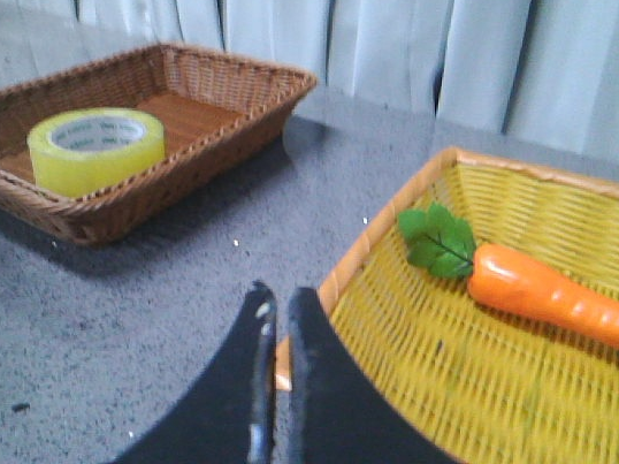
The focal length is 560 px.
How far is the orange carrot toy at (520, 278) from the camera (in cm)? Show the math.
Physical size ~ 3.7 cm
Edges: (504, 310), (531, 258)
Apparent size = sqrt((531 - 504)**2 + (310 - 258)**2) = 59 px
Depth = focal length * physical size / apparent size = 560 * 3.7 / 59 = 35.1 cm
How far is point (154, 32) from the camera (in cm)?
93.3
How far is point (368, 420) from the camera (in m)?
0.070
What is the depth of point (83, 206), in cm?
37.6
